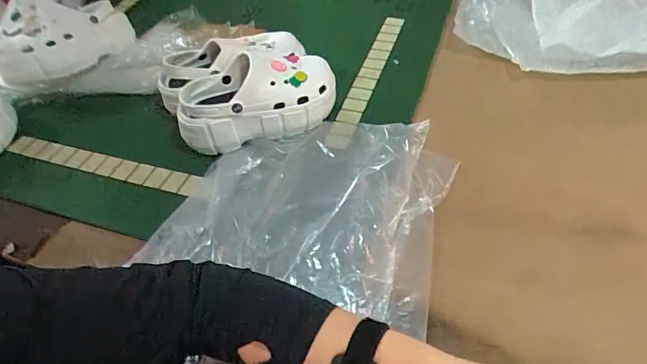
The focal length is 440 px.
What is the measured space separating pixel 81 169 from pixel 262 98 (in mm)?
301

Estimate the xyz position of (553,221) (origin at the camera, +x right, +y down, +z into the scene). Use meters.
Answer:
(0.296, 0.051, 0.569)

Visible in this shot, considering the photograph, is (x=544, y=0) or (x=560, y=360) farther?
(x=544, y=0)

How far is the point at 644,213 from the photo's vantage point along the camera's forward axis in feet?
1.858

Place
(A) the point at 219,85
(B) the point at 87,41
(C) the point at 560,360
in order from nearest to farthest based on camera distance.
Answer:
(C) the point at 560,360
(A) the point at 219,85
(B) the point at 87,41

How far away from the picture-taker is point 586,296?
0.498 m

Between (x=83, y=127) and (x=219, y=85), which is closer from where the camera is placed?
(x=219, y=85)

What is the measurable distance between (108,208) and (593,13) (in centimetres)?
87.7

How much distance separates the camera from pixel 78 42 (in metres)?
0.774

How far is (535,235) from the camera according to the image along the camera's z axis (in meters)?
0.552

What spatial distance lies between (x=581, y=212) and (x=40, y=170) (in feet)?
2.578

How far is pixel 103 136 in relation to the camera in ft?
2.638

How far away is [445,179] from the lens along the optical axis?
2.032ft

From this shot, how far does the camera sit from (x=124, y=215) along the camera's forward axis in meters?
0.606

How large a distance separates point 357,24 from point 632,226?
0.824 metres

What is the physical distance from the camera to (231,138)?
0.654 metres

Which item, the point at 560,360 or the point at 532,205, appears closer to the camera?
the point at 560,360

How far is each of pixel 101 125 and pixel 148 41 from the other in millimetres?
175

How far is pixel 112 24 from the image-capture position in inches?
31.86

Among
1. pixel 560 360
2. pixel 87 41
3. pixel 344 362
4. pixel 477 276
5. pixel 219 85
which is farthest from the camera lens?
pixel 87 41

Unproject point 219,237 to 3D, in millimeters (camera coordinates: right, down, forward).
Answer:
(-135, 72, 570)

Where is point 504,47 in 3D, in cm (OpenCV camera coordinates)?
(33.1, -24.7, 80.8)

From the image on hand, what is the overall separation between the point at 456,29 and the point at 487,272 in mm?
510
